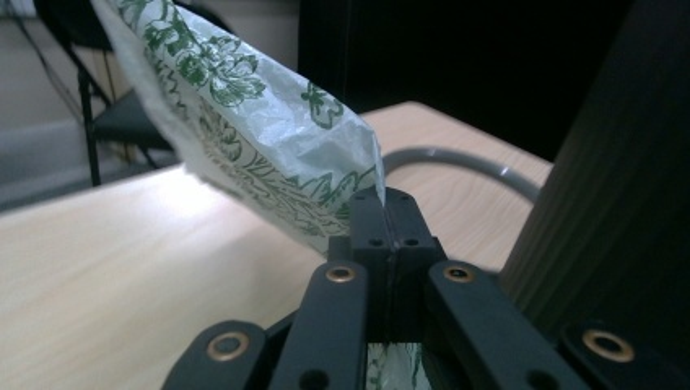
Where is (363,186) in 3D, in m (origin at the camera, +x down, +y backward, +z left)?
(-0.003, -0.121, -0.006)

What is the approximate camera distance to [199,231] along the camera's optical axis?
1.142 feet

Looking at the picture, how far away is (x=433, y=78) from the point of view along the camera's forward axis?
1405 mm

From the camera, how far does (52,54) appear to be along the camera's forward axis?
42.87 inches

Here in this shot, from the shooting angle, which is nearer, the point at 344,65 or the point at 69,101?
the point at 69,101

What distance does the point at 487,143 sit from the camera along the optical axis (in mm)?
635

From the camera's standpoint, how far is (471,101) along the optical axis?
4.348ft

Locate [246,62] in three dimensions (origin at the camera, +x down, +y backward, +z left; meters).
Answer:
(-0.049, -0.130, 0.037)

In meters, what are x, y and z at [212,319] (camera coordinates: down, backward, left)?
(0.097, -0.274, 0.104)

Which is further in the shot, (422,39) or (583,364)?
(422,39)

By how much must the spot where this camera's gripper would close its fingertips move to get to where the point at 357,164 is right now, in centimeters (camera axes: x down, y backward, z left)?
(-1.8, -0.6, 0.6)

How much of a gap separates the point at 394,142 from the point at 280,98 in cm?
47.0

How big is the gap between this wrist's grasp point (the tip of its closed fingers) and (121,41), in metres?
0.128

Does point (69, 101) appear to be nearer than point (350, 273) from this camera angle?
No

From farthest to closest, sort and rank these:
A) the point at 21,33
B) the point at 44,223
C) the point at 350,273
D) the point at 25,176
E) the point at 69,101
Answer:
the point at 25,176 > the point at 69,101 > the point at 21,33 > the point at 44,223 > the point at 350,273

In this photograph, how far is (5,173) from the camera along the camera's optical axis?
1325mm

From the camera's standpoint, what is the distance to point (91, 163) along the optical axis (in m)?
1.019

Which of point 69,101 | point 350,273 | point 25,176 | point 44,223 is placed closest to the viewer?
point 350,273

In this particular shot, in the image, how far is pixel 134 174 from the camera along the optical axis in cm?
144.9

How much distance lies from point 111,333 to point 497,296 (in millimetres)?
283

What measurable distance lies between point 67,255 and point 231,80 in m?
0.280

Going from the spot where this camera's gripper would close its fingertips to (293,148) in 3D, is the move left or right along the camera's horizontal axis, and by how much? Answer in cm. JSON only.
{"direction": "left", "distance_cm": 2.7}

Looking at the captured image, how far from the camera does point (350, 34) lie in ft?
4.957

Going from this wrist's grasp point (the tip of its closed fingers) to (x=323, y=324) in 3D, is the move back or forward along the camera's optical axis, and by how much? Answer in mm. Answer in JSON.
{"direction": "back", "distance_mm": 55}

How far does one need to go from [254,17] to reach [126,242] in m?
1.435

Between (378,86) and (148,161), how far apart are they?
3.347 feet

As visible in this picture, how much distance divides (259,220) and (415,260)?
1.033 feet
